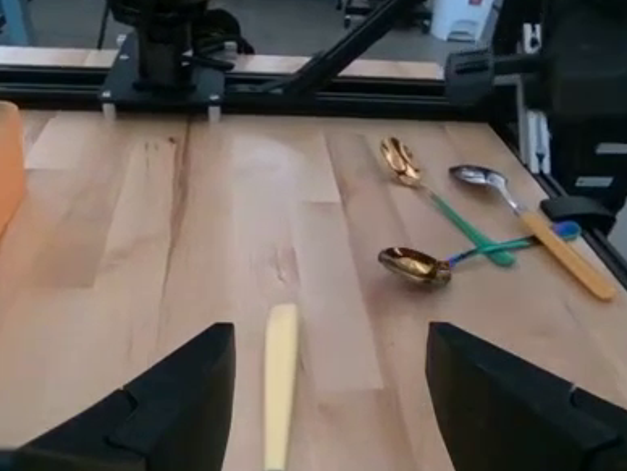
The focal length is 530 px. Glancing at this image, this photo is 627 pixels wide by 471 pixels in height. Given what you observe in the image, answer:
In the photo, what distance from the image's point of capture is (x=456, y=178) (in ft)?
1.617

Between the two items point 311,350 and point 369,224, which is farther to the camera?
point 369,224

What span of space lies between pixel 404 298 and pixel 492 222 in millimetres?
131

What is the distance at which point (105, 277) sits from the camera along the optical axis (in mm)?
345

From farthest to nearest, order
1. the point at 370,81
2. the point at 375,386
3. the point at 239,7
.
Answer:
the point at 239,7
the point at 370,81
the point at 375,386

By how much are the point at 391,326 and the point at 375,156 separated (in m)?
0.221

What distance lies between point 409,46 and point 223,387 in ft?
11.158

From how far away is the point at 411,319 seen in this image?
1.126 ft

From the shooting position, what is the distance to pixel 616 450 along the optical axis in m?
0.058

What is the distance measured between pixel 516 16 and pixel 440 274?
1.024 ft

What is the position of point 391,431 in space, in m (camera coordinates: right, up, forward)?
(0.041, -0.104, 0.276)

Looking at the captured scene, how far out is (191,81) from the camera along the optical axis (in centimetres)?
54.4

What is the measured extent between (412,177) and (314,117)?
14.7 cm

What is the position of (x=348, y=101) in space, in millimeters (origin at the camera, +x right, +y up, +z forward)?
(36, 142, 565)

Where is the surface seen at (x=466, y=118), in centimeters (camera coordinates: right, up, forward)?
(16.8, 12.9, 59.6)

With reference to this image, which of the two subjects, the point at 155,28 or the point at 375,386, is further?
the point at 155,28

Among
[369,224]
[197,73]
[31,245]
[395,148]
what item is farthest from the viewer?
[197,73]

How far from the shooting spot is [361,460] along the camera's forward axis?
261 millimetres

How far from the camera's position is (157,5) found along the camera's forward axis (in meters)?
0.484

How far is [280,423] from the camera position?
0.265m

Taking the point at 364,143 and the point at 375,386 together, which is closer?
the point at 375,386

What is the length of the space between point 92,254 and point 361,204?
216 mm

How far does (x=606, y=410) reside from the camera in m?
0.069
